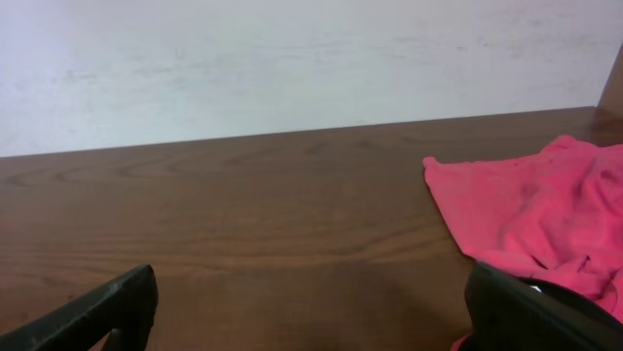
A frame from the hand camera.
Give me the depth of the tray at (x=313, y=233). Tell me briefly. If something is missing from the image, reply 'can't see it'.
can't see it

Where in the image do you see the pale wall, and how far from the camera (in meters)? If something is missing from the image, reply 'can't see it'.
(x=291, y=58), 0.549 metres

